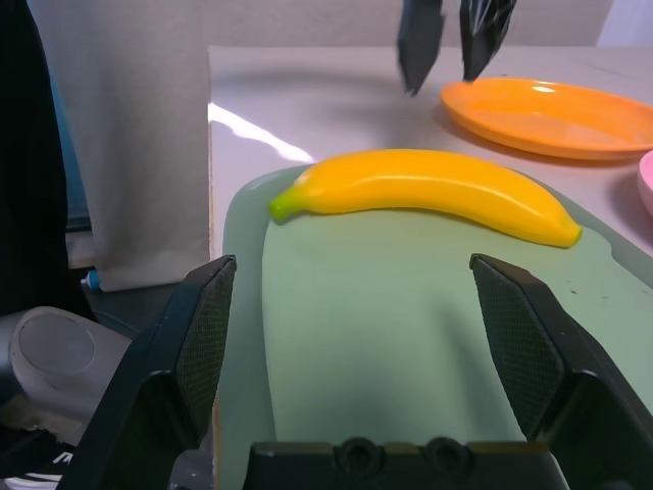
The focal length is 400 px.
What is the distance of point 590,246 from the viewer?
0.726 feet

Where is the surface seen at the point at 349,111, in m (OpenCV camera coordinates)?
(0.029, -0.132, 0.400)

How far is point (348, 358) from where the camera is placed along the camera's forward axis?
158 millimetres

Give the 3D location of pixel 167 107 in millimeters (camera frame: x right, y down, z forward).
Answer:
(-362, -325, 949)

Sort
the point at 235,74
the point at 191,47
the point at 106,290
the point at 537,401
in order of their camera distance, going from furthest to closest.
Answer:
the point at 106,290
the point at 191,47
the point at 235,74
the point at 537,401

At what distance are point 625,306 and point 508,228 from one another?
6.5cm

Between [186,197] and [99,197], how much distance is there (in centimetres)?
21.9

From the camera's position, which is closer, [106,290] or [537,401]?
[537,401]

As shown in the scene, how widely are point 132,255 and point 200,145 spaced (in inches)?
16.17

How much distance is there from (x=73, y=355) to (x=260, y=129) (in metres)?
0.23

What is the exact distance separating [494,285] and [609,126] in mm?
360

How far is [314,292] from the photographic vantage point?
188mm

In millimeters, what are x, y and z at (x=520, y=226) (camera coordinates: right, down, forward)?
(109, -10, 217)

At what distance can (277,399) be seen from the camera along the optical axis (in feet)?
0.47

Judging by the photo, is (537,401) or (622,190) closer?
(537,401)

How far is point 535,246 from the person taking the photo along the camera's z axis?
22.0 centimetres

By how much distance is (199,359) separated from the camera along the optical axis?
90mm

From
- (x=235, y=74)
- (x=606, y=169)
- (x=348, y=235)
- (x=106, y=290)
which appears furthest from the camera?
(x=106, y=290)

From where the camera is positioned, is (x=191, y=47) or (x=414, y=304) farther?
(x=191, y=47)

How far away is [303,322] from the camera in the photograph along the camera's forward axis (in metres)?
0.17

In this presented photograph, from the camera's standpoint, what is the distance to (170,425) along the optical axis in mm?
81

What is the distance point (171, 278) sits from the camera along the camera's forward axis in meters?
1.25

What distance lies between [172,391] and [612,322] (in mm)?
186
